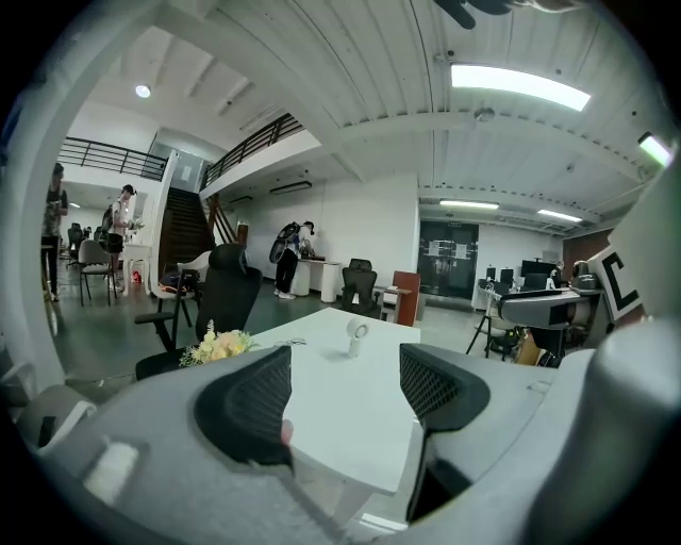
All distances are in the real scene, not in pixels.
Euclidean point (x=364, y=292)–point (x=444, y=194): 2.75 metres
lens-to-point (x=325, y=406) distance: 0.30 metres
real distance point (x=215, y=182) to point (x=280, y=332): 5.25 metres
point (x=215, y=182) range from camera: 3.57 metres
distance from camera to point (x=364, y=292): 2.35 metres
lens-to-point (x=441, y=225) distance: 4.58 metres
